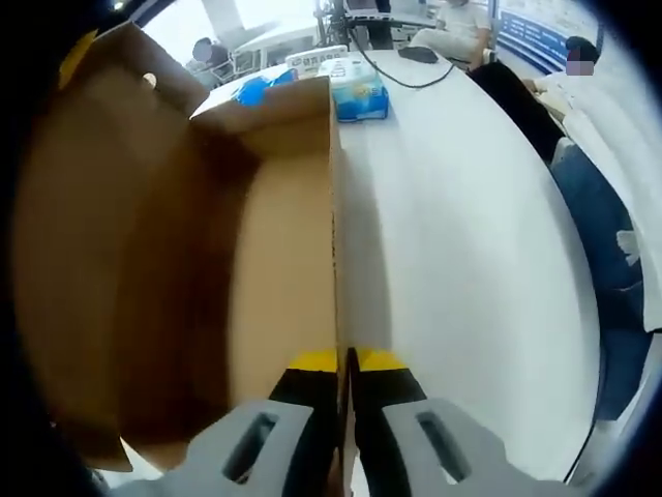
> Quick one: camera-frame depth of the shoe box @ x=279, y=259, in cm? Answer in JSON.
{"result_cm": 16.8}
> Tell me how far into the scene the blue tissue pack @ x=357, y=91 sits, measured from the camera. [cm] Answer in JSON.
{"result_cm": 20.3}
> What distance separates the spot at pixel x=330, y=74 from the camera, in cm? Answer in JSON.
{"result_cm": 20.7}
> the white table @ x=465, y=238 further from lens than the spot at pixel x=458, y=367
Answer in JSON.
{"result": true}
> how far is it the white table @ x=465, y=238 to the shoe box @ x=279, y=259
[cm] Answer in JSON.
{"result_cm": 15.5}
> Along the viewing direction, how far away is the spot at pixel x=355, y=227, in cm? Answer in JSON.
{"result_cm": 17.9}
